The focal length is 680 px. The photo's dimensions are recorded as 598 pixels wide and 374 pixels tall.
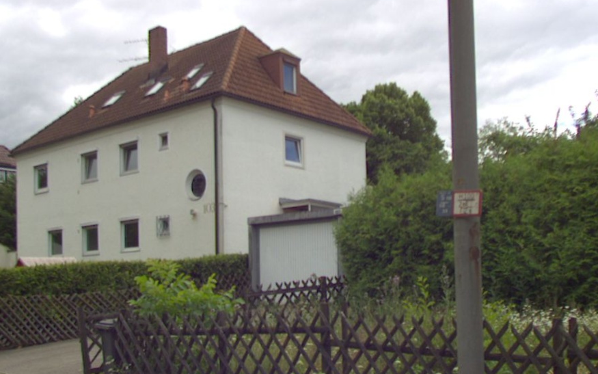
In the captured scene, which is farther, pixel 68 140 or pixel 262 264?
pixel 68 140

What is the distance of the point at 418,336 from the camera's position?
7.17 m

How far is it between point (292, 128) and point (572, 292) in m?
17.1

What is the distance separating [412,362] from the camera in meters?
5.86

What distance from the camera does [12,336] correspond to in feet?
43.4

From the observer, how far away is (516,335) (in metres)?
5.70

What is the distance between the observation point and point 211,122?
22675 mm

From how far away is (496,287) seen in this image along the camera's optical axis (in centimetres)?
937

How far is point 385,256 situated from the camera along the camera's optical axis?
10901 mm

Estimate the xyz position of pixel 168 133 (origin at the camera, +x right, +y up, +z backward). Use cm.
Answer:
(-459, 178, -2402)

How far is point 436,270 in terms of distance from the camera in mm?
10050

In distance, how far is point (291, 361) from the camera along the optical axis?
666 centimetres

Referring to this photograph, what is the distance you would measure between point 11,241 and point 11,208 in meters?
1.72

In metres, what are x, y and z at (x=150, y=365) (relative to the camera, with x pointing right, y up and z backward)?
(-1.81, -2.09, -8.05)

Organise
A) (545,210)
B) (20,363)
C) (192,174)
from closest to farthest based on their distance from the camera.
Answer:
(545,210), (20,363), (192,174)

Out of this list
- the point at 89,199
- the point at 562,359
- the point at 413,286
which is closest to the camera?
the point at 562,359

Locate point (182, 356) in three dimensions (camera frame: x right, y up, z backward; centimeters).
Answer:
(-134, -188, -760)

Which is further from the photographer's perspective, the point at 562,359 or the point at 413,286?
the point at 413,286

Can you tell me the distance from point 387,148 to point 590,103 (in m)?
31.1

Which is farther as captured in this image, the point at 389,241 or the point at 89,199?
the point at 89,199

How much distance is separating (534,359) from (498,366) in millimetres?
285

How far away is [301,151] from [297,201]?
200cm

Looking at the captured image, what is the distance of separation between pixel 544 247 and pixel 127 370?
5682 mm
